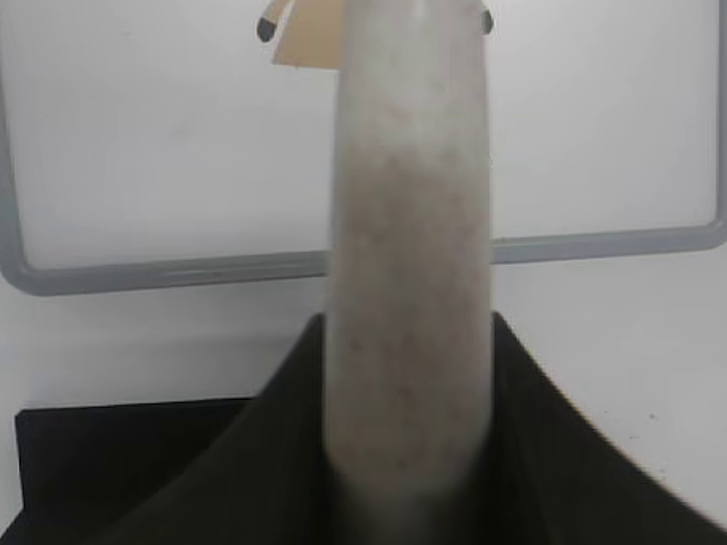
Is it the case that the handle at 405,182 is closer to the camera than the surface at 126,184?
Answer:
yes
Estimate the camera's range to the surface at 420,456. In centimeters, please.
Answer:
The surface at 420,456 sits about 8 cm away.
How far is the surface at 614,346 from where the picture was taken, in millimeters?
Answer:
That's 244 mm.
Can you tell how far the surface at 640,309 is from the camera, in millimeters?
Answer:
About 241 mm from the camera.
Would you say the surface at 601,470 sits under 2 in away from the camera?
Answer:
no
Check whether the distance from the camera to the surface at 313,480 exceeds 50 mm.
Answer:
yes
